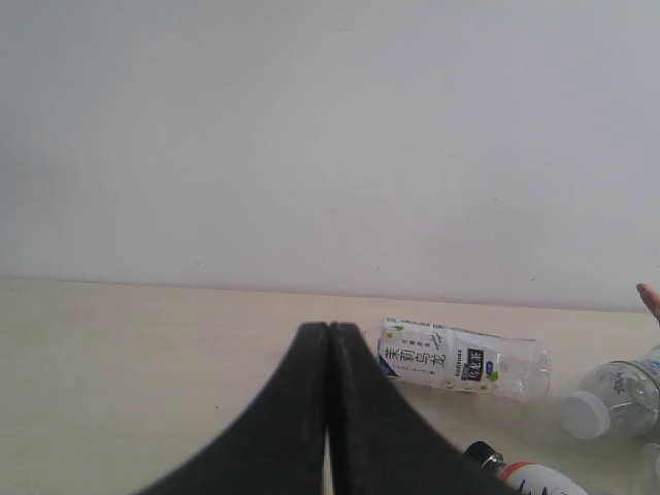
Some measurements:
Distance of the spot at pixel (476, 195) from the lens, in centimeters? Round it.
71
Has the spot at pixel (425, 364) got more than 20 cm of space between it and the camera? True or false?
true
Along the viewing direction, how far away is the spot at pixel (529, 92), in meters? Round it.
0.67
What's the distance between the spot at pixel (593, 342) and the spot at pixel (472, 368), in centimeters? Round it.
28
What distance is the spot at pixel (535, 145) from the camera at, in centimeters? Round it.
70
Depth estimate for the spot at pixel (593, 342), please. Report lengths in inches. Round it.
27
